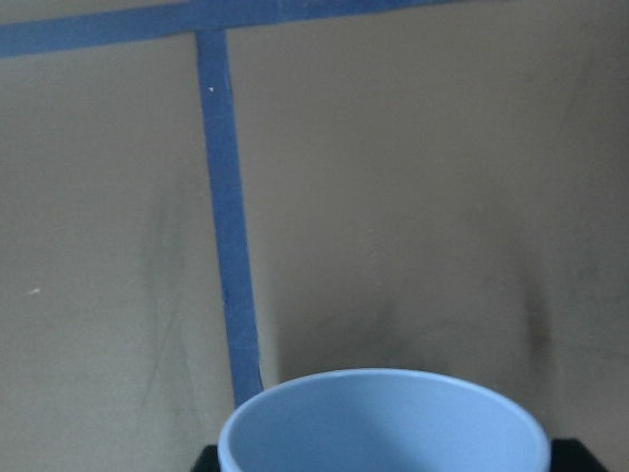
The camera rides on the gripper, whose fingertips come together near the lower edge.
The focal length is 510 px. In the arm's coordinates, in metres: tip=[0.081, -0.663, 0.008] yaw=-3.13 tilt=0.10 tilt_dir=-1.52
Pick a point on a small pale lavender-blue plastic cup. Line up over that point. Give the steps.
Small pale lavender-blue plastic cup: at (351, 449)
Going straight down, the gripper lands at: (388, 452)
Gap right in the image ≈ -0.011 m
Gap up in the image ≈ 0.005 m
Image right, in the arm's axes = (cos(yaw), sin(yaw)) = (cos(-3.13), sin(-3.13)) = (-1.000, -0.012)
Image up, in the arm's axes = (-sin(yaw), cos(yaw)) = (0.012, -1.000)
Move = gap right × image right + gap up × image up = -0.011 × (-1.000, -0.012) + 0.005 × (0.012, -1.000) = (0.011, -0.005) m
Goal = tip + move = (0.081, -0.663) + (0.011, -0.005) = (0.092, -0.668) m
Length of the move = √(0.011² + (-0.005)²) = 0.012 m
Lined up before the move (within 0.02 m)? 0.012 < 0.02, so yes
